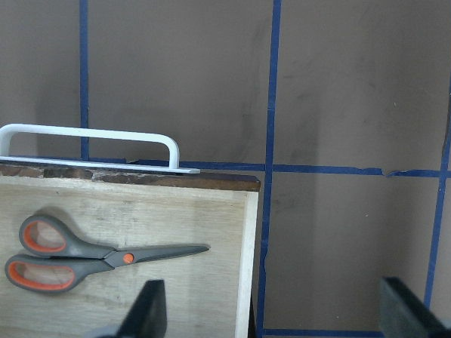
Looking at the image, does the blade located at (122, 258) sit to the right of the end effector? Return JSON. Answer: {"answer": false}
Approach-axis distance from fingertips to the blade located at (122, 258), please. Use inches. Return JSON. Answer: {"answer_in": 7.4}
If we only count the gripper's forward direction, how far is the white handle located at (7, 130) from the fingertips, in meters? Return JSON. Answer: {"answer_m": 0.163}
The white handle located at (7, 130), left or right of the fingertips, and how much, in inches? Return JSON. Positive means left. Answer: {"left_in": 8.9}
